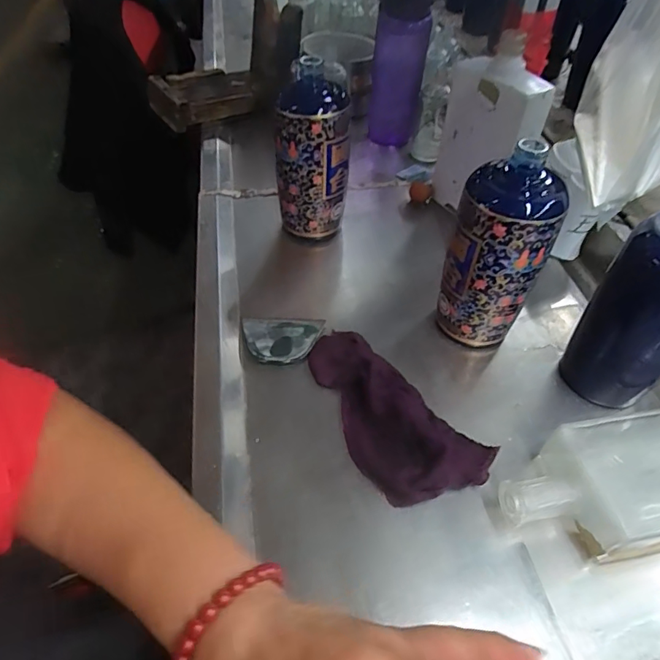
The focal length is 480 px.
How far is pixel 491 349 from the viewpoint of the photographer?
1.609ft

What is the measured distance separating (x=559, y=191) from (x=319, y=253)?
0.30 meters

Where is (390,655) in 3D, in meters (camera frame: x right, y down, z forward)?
(0.024, 0.130, 0.194)

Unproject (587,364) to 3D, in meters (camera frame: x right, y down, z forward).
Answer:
(0.233, 0.031, 0.439)

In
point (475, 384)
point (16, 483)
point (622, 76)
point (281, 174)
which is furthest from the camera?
point (281, 174)

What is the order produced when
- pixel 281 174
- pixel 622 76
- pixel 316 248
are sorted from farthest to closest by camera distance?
1. pixel 316 248
2. pixel 281 174
3. pixel 622 76

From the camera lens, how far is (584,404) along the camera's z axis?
450mm

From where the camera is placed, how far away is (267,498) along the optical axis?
37.0 centimetres

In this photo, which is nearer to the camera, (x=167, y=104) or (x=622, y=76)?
(x=622, y=76)

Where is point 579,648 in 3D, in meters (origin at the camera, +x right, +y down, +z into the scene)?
(0.161, 0.205, 0.312)

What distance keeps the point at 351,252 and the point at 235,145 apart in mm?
299

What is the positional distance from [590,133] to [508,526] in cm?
31.0

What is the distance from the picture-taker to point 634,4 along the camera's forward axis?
1.092 feet

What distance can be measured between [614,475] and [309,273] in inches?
15.35

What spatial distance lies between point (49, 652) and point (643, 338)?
0.45 meters

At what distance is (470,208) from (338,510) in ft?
0.88

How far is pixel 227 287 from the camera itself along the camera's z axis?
67.8 centimetres

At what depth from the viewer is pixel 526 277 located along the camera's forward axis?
41.3cm

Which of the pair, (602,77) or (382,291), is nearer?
(602,77)

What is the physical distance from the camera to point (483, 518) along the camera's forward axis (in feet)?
1.22

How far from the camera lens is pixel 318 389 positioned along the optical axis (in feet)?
1.46

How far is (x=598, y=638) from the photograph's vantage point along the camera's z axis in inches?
12.46
